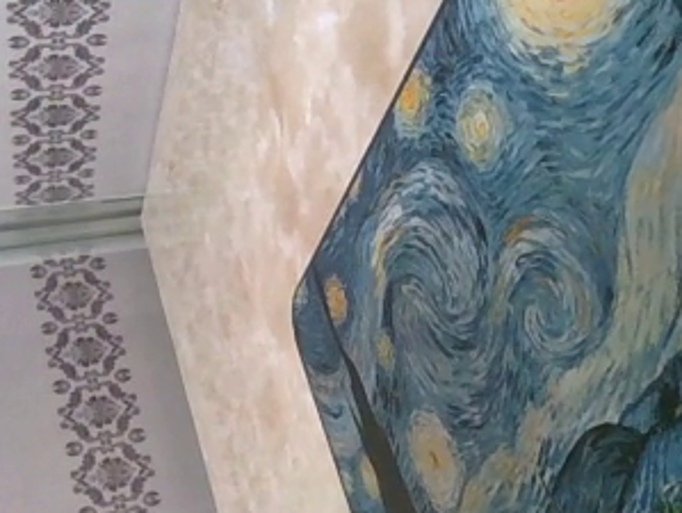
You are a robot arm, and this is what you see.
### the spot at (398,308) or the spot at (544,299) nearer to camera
The spot at (544,299).

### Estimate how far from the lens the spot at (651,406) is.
Approximately 129 mm.

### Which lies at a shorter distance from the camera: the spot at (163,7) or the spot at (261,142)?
The spot at (261,142).

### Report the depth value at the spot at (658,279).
Approximately 125 mm.

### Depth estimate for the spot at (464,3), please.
Approximately 159 mm.

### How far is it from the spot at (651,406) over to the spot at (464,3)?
Approximately 77 mm.

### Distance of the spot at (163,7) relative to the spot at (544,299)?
Approximately 582 mm.

